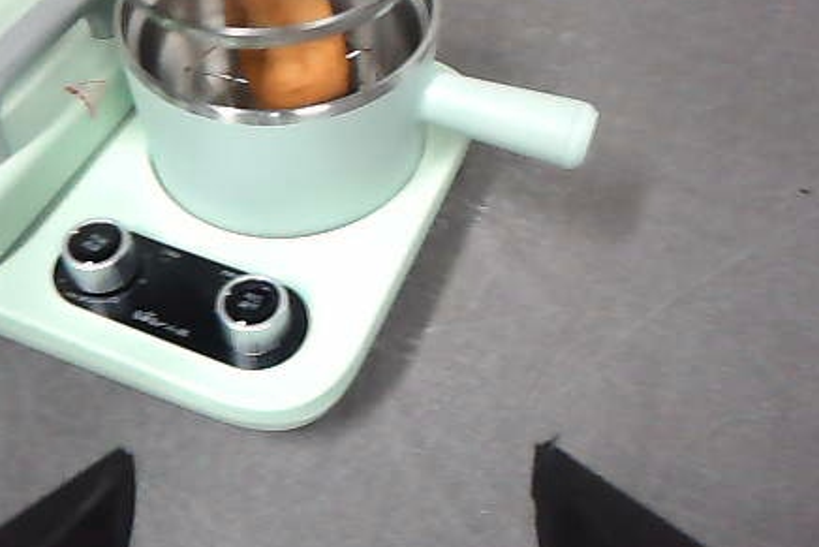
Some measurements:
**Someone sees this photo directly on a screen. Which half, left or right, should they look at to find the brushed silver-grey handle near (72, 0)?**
Left.

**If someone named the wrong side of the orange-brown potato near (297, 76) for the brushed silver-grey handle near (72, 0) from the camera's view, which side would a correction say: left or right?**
Left.

